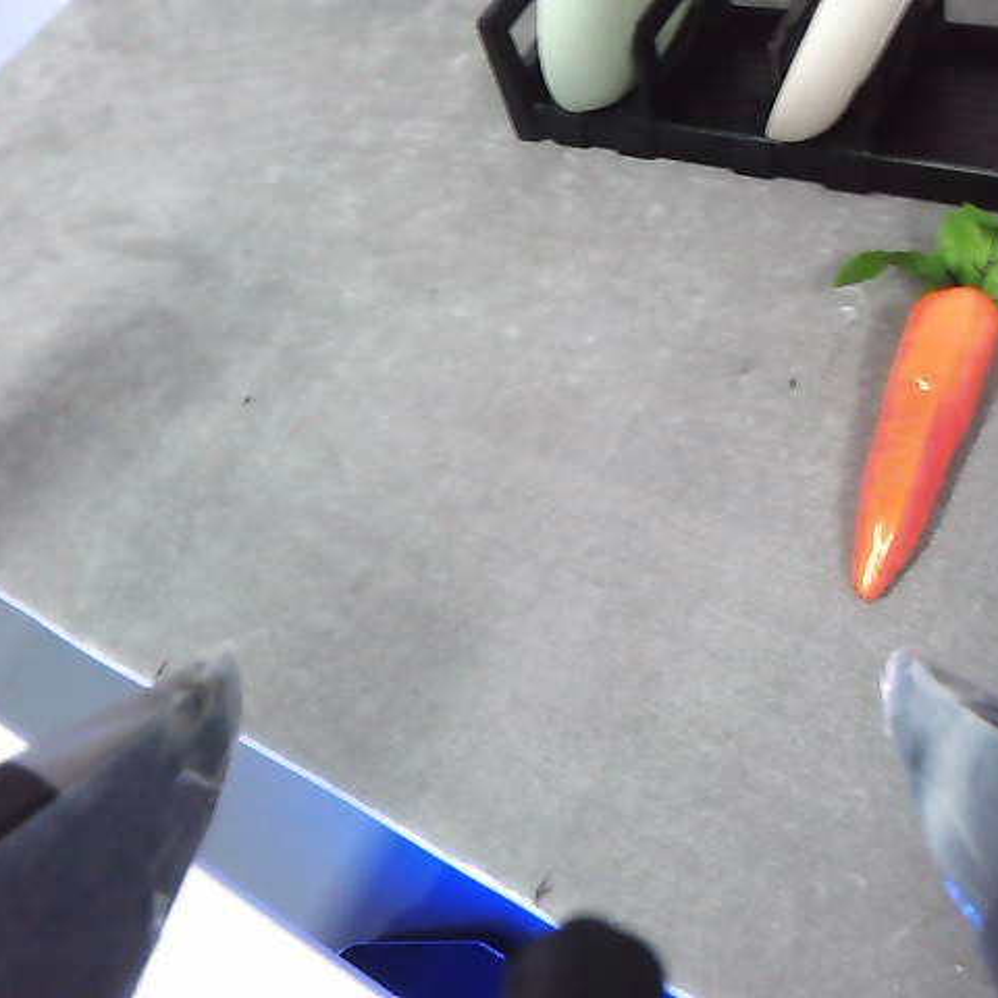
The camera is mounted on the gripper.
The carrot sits 41.3 centimetres from the camera.
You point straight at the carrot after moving 17.9 centimetres right and 1.6 centimetres up.
